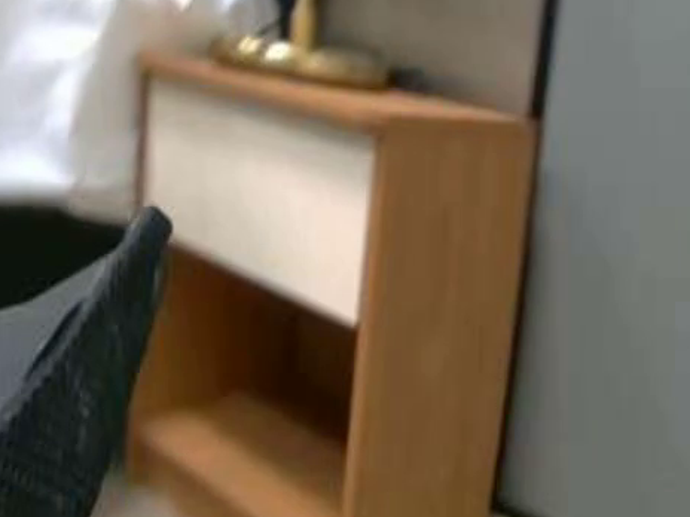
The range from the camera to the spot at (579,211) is 90.6 cm.
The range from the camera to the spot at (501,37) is 92.9 cm.
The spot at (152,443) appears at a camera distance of 93.8 cm.
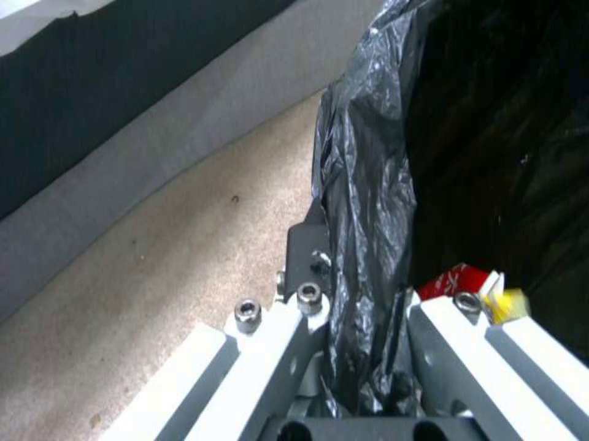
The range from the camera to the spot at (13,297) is 51.1 cm.
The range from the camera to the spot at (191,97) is 57.2 cm.
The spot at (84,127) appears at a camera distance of 38.8 cm.
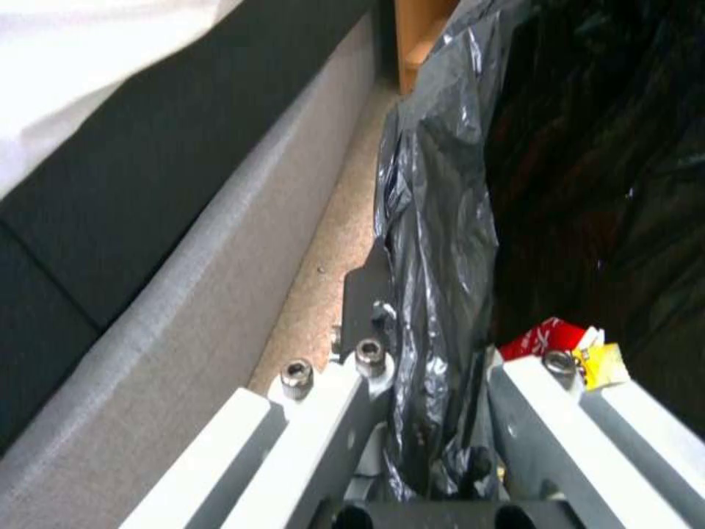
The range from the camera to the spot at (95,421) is 30.3 cm.
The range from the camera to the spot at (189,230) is 38.6 cm.
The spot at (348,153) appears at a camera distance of 72.4 cm.
